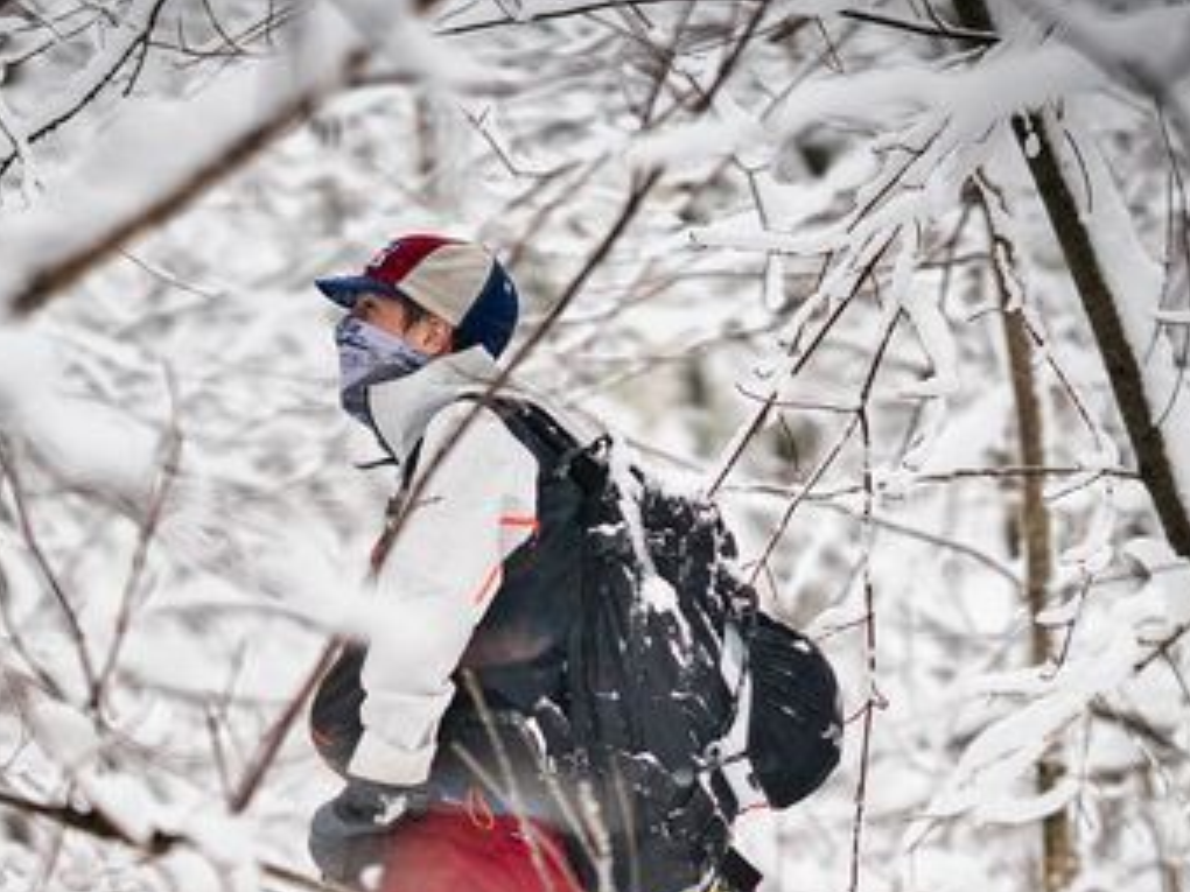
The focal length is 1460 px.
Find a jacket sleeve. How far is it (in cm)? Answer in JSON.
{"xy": [439, 589], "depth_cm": 194.1}
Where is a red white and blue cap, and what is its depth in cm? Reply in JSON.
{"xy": [439, 285], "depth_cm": 224.0}
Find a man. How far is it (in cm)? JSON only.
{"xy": [446, 760], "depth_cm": 209.7}
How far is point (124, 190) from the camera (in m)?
1.161
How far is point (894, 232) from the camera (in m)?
2.099
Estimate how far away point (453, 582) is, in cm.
194.3
